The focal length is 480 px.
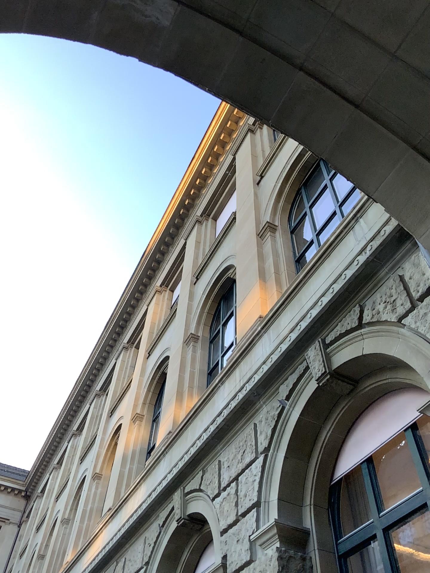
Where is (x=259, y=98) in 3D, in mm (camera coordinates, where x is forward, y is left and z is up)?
(2922, -280, 1119)

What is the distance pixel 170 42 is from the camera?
2.59 metres

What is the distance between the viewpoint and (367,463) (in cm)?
452

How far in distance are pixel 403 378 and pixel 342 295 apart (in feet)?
3.48

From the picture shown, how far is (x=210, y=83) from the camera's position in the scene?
284cm

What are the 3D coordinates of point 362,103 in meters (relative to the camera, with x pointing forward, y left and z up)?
(2.81, -0.87, 1.05)

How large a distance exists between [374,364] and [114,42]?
3.45 metres

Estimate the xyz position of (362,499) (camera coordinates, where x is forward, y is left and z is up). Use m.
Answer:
(4.39, -1.37, -2.01)

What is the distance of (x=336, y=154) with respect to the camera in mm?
2945

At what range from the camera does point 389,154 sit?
9.10ft

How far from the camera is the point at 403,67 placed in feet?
8.65

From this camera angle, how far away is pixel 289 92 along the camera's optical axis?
288 cm

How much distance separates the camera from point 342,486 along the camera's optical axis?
189 inches

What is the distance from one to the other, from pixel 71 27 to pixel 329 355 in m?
3.71

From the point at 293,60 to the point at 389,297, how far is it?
2325 millimetres

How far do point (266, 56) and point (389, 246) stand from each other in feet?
7.61

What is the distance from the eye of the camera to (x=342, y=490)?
15.7 ft
